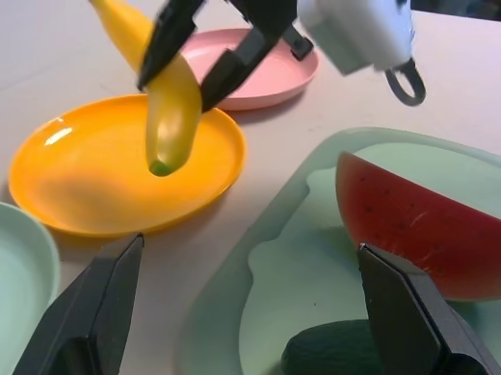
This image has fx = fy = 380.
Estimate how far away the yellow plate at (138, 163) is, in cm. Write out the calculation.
Actual size ≈ 20.6 cm
Edges: (9, 184), (245, 147)
Size in pixels = sqrt((245 - 9)^2 + (184 - 147)^2) = 239 px
Distance = focal length * actual size / size in pixels = 380 * 20.6 / 239 = 32.8 cm
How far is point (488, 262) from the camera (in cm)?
19.8
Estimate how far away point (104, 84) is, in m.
0.465
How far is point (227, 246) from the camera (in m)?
0.295
